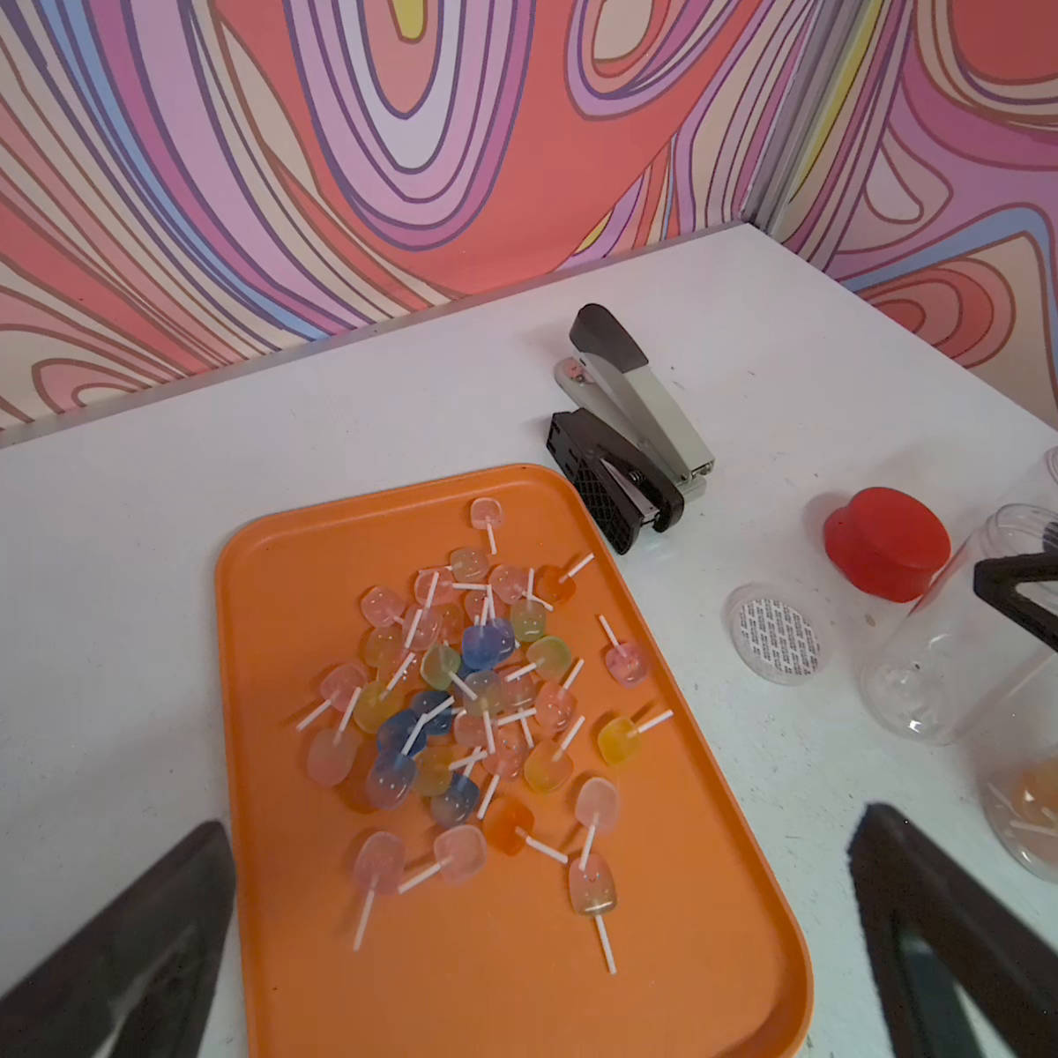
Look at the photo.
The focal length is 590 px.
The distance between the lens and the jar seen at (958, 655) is 29.7 centimeters.
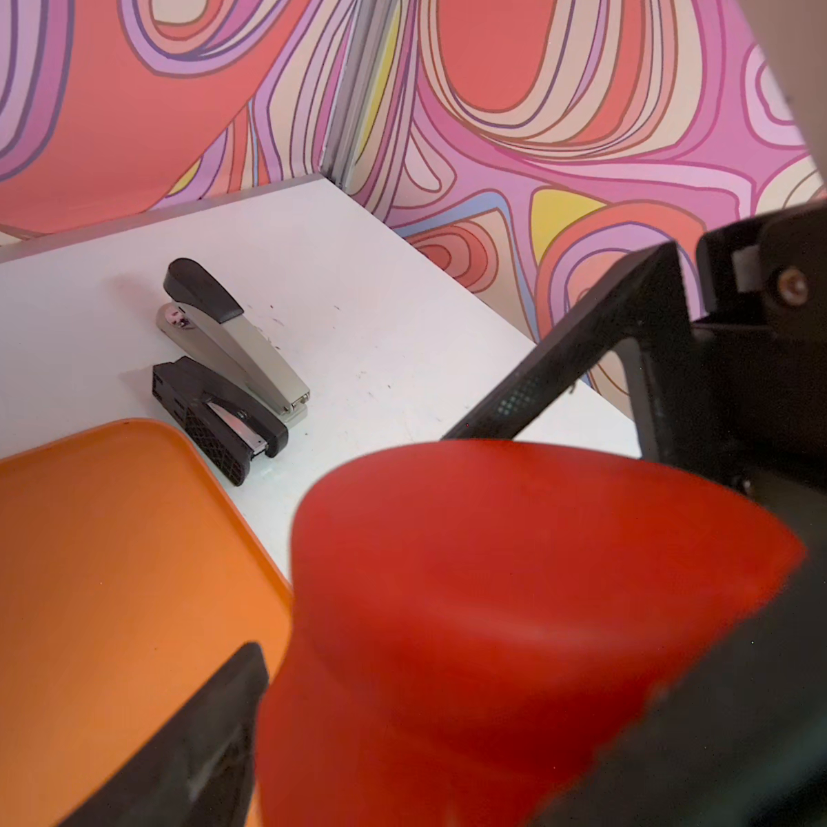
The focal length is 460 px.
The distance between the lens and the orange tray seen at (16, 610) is 25.3 centimeters.
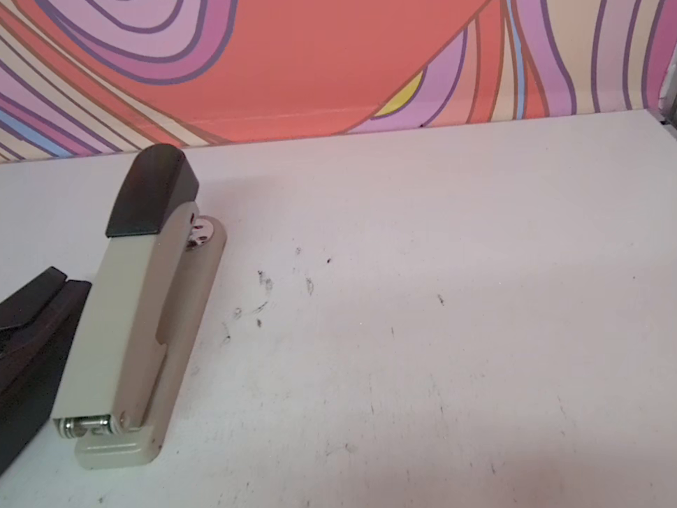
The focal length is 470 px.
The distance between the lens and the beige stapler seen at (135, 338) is 20.2 centimeters.
